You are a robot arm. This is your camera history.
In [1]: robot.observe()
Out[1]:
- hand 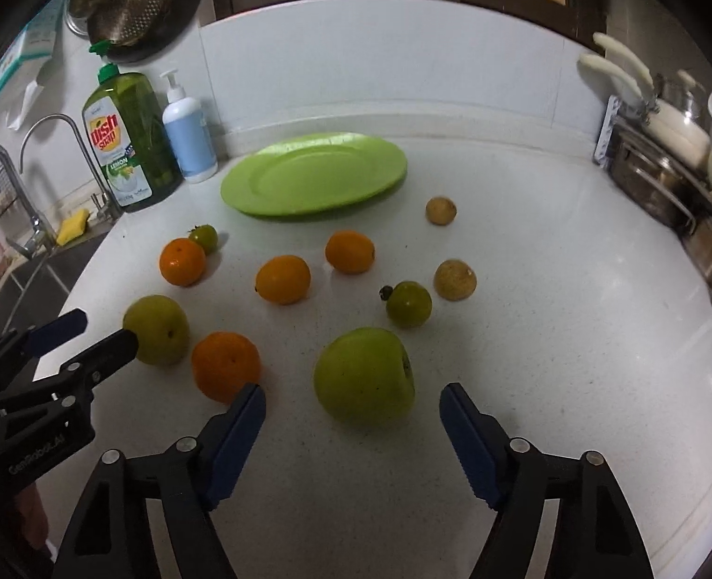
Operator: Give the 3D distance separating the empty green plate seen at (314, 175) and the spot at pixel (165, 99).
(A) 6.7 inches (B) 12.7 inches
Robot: B
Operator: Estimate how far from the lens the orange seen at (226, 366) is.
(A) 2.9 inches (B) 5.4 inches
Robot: B
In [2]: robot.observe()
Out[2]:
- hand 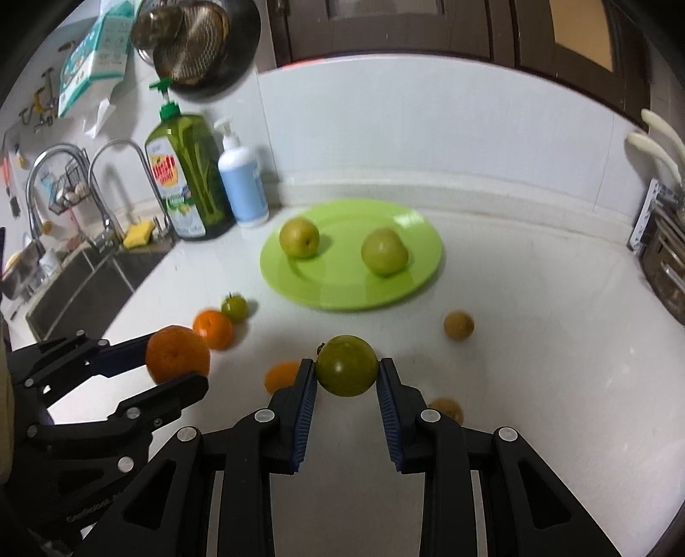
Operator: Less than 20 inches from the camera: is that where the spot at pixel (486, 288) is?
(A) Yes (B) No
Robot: A
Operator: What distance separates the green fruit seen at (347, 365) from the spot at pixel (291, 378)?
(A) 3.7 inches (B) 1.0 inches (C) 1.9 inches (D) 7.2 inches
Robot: A
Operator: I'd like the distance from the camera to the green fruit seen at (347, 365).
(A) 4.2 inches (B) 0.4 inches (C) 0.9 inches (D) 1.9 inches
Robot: A
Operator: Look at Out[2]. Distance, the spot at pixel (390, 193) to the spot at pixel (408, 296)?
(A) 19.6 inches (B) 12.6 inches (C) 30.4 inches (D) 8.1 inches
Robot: D
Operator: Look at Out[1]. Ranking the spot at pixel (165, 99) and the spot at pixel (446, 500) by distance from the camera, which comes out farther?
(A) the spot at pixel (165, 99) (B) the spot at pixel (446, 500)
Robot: A
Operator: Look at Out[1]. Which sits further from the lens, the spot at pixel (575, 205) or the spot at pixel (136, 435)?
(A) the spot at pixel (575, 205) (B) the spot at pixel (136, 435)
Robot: A
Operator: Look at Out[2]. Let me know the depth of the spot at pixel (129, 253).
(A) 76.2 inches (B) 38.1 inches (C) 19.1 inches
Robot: C
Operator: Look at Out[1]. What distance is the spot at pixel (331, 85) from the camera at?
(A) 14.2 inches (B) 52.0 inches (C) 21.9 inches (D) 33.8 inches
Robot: A
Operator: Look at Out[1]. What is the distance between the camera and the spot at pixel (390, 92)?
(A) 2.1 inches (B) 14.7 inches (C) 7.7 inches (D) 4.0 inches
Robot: B
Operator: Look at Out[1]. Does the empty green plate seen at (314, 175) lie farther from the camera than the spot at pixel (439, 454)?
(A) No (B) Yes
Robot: B
